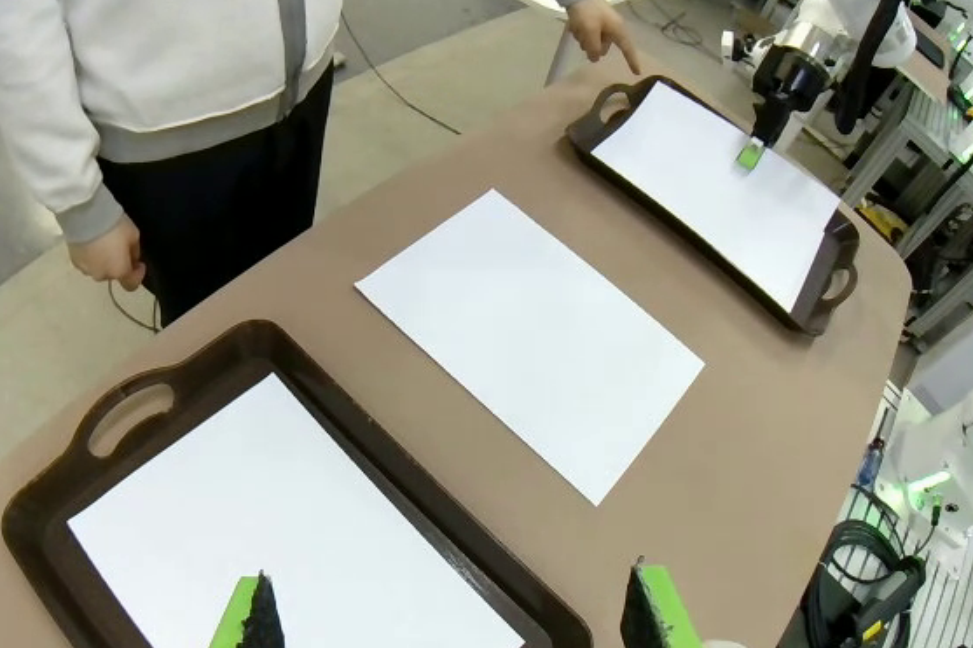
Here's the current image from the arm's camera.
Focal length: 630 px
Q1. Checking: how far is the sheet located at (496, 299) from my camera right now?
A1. 59.9 cm

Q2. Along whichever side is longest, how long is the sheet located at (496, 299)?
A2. 29.5 cm

